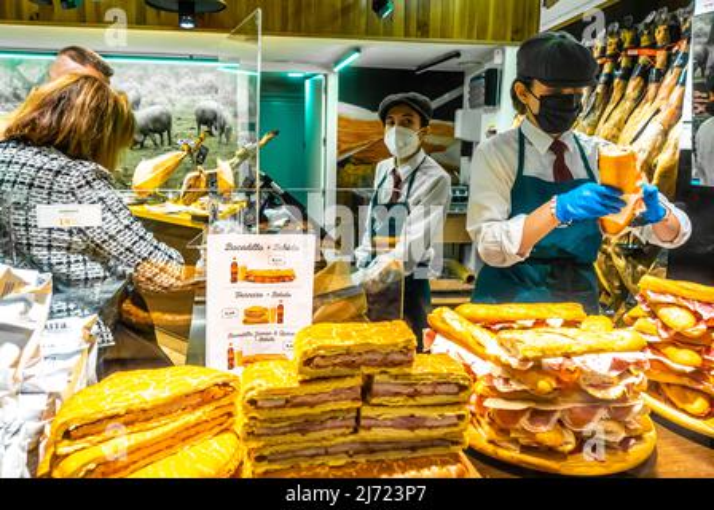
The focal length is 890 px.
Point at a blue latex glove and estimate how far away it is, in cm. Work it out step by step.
Position in the image: (587, 203)
Opposite edges: (555, 209), (620, 198)
Span in pixels = √((620 − 555)² + (209 − 198)²) = 66 px
Actual span ≈ 17.6 cm
Depth = focal length × actual span ÷ span in pixels = 890 × 17.6 ÷ 66 = 237.3 cm
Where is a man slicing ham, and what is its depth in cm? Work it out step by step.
Position in the image: (550, 188)
Opposite edges: (550, 300), (553, 32)
Span in pixels = √((553 − 550)² + (300 − 32)²) = 268 px
Actual span ≈ 79.3 cm
Depth = focal length × actual span ÷ span in pixels = 890 × 79.3 ÷ 268 = 263.3 cm
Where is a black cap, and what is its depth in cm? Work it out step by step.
Position in the image: (557, 61)
Opposite edges: (518, 53), (596, 69)
Span in pixels = √((596 − 518)² + (69 − 53)²) = 80 px
Actual span ≈ 23.5 cm
Depth = focal length × actual span ÷ span in pixels = 890 × 23.5 ÷ 80 = 261.4 cm
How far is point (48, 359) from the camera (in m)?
1.821
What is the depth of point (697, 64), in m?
2.478
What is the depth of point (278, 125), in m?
3.081
